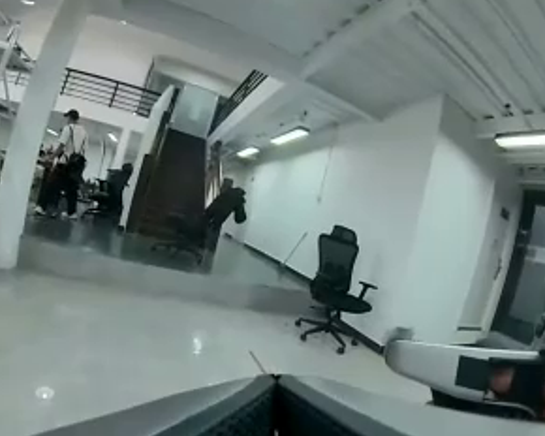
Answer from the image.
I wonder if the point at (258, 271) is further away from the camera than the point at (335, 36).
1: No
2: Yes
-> 2
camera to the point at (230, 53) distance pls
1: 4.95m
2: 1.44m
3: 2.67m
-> 3
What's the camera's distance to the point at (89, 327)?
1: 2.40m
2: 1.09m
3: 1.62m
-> 3
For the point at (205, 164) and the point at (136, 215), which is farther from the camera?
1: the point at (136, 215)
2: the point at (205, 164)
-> 2
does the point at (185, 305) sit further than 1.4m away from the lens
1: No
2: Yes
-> 2
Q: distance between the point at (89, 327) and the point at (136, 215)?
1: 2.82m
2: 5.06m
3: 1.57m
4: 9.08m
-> 1
